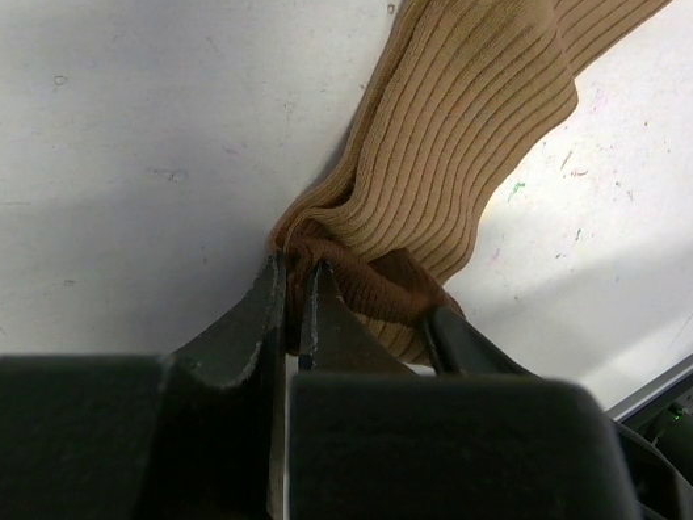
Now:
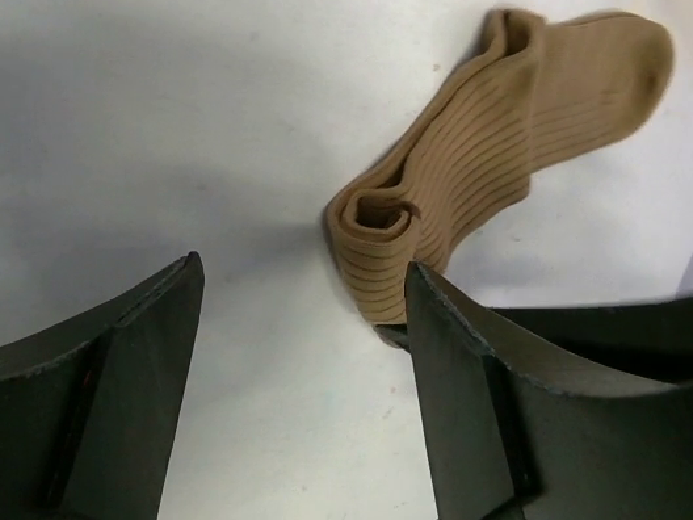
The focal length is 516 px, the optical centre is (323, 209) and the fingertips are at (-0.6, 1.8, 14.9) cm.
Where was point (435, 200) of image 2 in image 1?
[421, 180]
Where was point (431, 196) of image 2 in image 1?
[411, 180]
